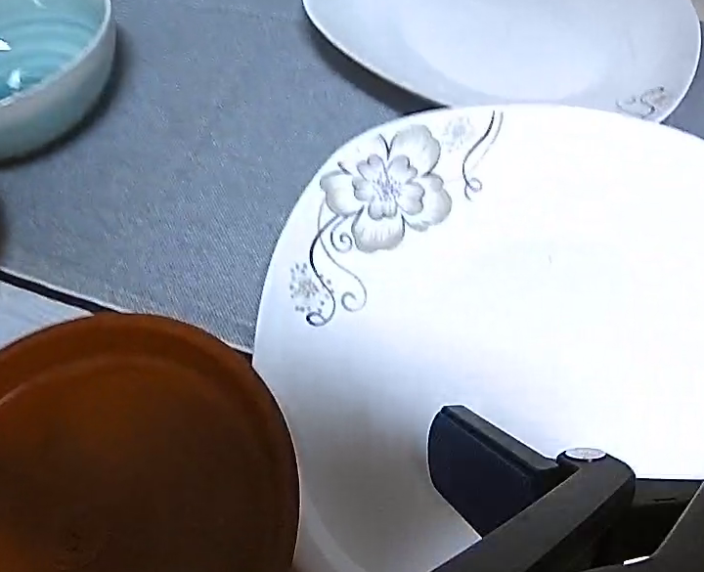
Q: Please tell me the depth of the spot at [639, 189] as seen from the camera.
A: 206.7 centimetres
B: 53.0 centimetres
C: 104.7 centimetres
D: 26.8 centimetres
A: D
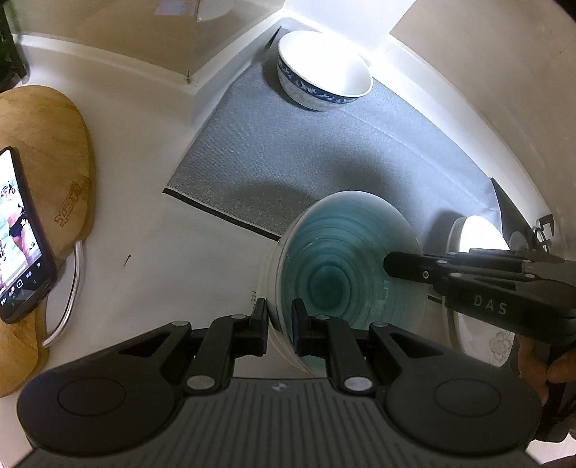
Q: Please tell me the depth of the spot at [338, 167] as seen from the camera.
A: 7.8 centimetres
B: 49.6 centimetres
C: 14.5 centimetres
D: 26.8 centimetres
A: D
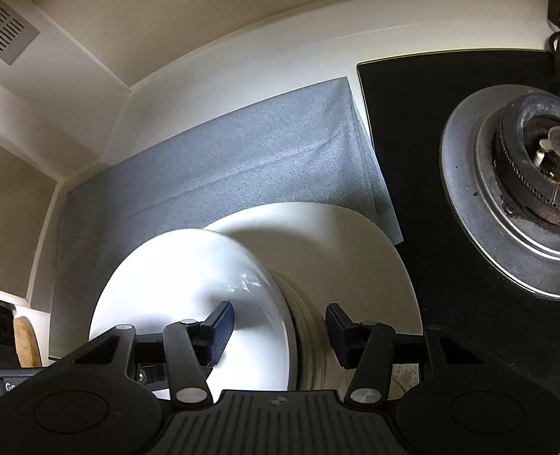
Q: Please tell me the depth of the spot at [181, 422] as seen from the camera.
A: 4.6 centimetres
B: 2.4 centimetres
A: A
